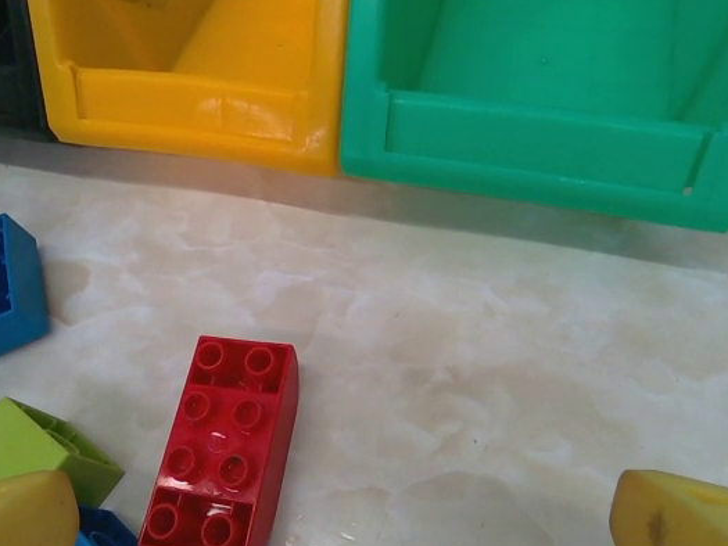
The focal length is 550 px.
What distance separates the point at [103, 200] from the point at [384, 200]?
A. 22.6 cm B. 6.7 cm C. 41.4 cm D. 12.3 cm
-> D.
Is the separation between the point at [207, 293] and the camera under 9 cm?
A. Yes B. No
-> B.
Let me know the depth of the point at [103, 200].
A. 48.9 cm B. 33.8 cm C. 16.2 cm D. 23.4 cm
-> D.
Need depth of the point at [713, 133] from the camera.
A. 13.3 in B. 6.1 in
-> B.
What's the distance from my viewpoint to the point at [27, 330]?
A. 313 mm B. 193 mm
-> B.
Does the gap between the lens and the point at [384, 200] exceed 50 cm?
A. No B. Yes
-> A.
